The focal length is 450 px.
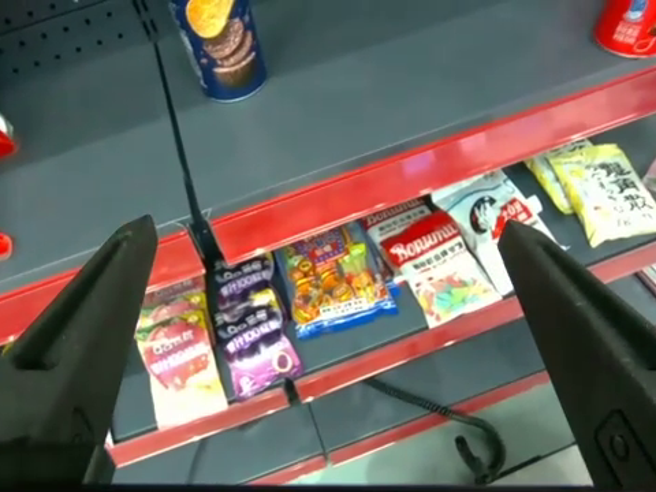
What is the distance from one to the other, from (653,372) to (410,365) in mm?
1047

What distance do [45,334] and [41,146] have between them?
418mm

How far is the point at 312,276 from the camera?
0.734 metres

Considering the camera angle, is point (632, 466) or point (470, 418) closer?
point (632, 466)

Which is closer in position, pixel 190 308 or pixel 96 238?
pixel 96 238

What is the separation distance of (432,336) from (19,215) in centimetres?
57.6

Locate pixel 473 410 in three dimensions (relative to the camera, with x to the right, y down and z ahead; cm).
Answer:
(34.1, 38.8, 106.7)

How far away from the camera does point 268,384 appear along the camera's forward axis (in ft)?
2.188

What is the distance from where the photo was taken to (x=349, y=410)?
1.038 meters

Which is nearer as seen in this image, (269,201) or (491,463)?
(269,201)

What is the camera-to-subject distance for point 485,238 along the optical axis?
74.4 centimetres

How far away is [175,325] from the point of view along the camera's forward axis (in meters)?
0.701

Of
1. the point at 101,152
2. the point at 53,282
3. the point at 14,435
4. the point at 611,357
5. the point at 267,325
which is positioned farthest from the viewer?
the point at 267,325

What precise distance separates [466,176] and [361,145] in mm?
91

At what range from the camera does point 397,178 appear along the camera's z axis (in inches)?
14.12

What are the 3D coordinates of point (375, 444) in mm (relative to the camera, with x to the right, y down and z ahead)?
(109, 461, 1036)

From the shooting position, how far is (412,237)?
2.469 ft

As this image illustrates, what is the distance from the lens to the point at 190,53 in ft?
1.279

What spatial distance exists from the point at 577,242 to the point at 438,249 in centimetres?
23.8

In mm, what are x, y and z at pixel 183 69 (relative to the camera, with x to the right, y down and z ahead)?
(-150, -184, 458)

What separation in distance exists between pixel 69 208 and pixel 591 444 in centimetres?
38.9

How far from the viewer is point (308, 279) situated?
0.731 metres

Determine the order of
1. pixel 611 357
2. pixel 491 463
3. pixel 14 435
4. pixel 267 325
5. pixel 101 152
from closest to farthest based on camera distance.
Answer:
pixel 14 435 < pixel 611 357 < pixel 101 152 < pixel 267 325 < pixel 491 463
